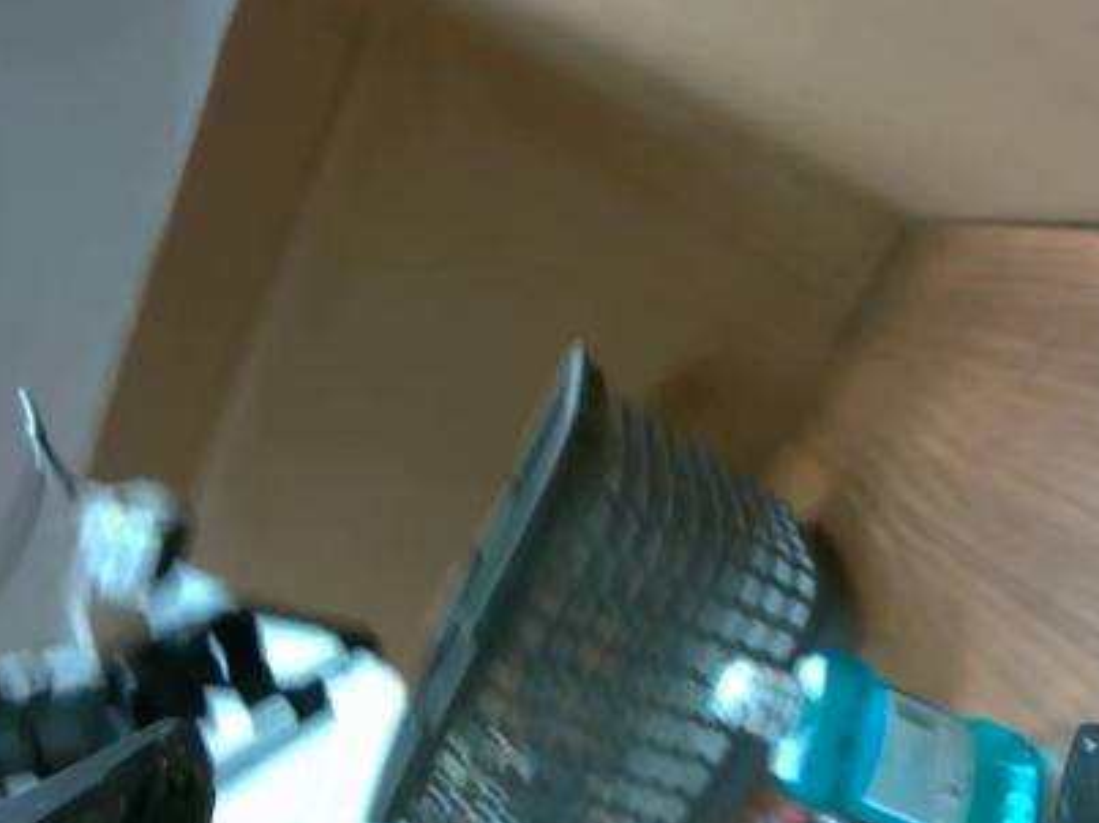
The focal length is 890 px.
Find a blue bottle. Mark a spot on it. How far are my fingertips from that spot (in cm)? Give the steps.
Where the fingertips would meet: pixel (633, 764), depth ≈ 9.5 cm
Blue bottle: pixel (890, 764), depth ≈ 42.1 cm
Forward = object depth − fingertip depth = 42.1 − 9.5 = 32.6 cm
Right of the fingertips ≈ 12.2 cm
Down from the fingertips ≈ 12.1 cm
Total distance = √(forward² + right² + down²) = √(32.6² + 12.2² + 12.1²) = 36.9 cm
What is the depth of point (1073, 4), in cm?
38.8
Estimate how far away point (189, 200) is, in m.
0.976
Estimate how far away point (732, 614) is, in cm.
66.5
